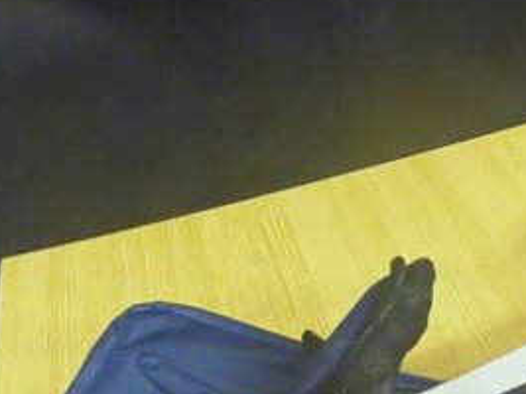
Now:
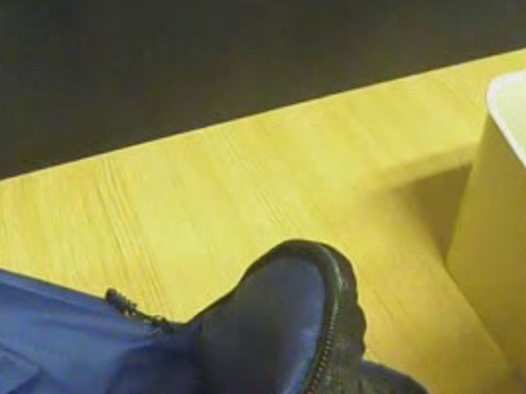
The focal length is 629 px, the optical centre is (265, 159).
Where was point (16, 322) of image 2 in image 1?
[215, 358]
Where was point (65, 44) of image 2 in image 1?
[239, 92]
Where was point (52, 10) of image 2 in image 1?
[226, 62]
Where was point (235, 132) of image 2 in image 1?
[397, 172]
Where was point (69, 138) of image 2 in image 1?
[238, 180]
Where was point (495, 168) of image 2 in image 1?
out of view
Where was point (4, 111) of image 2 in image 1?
[177, 155]
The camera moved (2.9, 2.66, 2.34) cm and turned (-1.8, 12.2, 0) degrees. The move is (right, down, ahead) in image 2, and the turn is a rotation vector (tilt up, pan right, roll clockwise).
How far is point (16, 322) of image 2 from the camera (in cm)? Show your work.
Same point in image 1: (215, 358)
Lens distortion: too large to triangulate
Depth ≈ 37.9 cm
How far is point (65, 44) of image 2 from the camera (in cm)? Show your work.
Same point in image 1: (239, 92)
Lens distortion: too large to triangulate
Depth ≈ 48.8 cm
